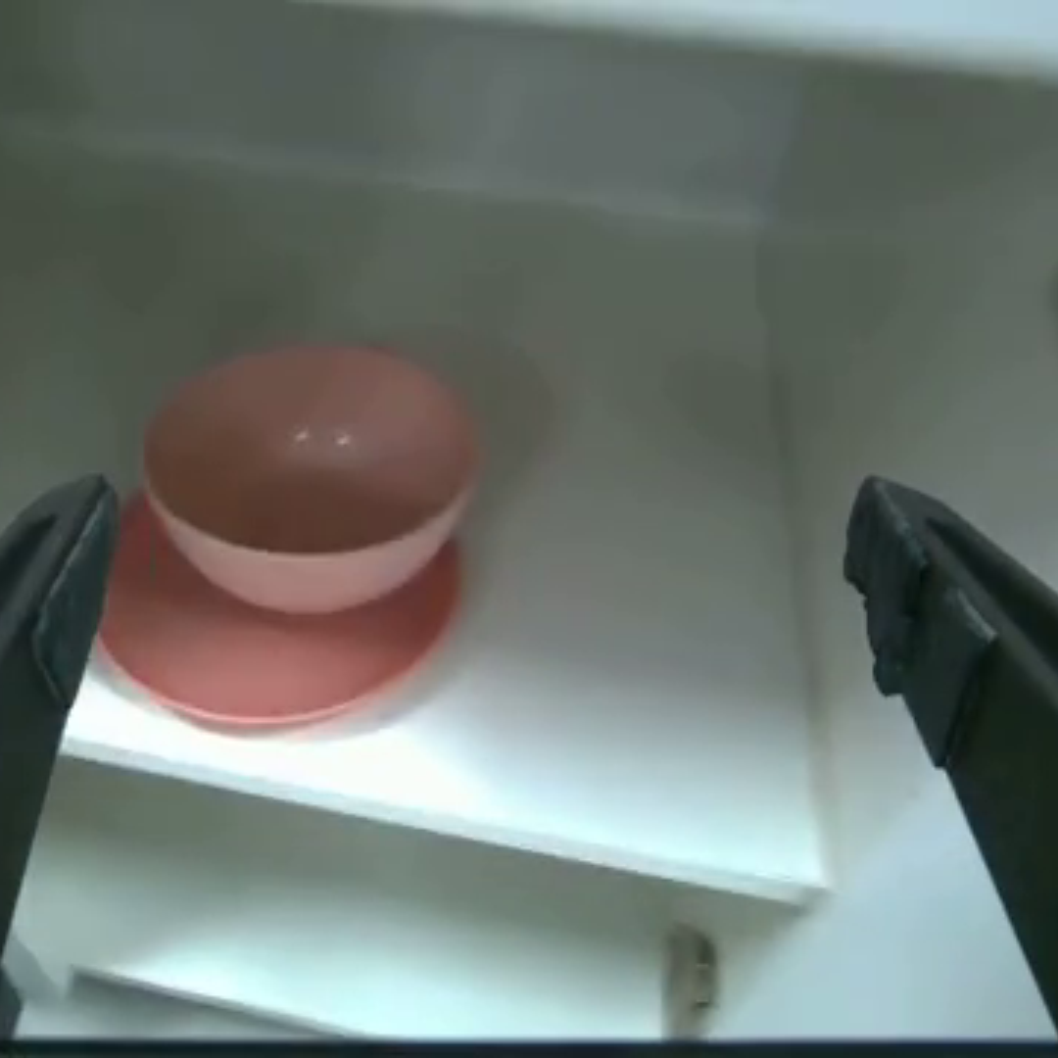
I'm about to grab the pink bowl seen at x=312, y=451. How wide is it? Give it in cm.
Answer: Around 12.8 cm.
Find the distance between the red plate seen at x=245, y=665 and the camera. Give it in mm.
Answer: Around 378 mm.
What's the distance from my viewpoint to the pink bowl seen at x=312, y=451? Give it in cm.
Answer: Around 43.8 cm.
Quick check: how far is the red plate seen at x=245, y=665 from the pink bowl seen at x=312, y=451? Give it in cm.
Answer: Around 10.9 cm.
